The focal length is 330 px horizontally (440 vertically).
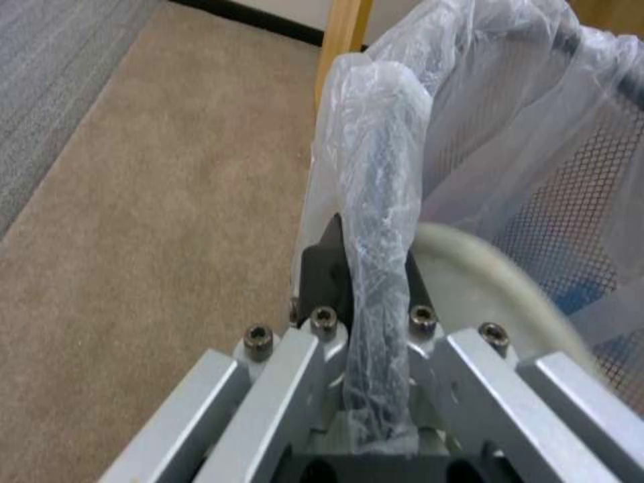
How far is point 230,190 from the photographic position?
0.72m

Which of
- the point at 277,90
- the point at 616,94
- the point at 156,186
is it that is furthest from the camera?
the point at 277,90

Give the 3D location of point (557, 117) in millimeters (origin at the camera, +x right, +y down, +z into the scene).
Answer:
(124, -49, 171)

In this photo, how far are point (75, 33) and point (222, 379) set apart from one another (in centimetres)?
116.4

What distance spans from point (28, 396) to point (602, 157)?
60.9 centimetres

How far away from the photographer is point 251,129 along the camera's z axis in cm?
87.8

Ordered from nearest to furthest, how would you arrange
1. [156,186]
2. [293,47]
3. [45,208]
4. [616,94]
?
[616,94] < [45,208] < [156,186] < [293,47]

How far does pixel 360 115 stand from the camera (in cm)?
11.9

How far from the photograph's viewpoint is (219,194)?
0.71m

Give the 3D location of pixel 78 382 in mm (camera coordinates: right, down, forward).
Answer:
(-330, 142, 440)

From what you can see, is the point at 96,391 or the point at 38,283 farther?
the point at 38,283

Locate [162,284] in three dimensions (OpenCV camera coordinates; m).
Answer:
(-0.270, 0.053, 0.552)

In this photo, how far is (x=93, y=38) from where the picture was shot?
3.008 feet

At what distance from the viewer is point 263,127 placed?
0.90 metres

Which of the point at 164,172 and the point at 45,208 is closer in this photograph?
the point at 45,208

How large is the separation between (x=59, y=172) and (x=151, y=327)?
334mm

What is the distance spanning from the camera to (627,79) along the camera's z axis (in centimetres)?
15.2

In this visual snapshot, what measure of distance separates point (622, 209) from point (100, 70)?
104.2 cm

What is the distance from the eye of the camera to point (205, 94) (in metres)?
0.91

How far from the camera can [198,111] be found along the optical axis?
856 mm

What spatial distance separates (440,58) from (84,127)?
820mm

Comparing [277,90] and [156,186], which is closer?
[156,186]

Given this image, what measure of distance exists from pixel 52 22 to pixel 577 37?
122.3cm
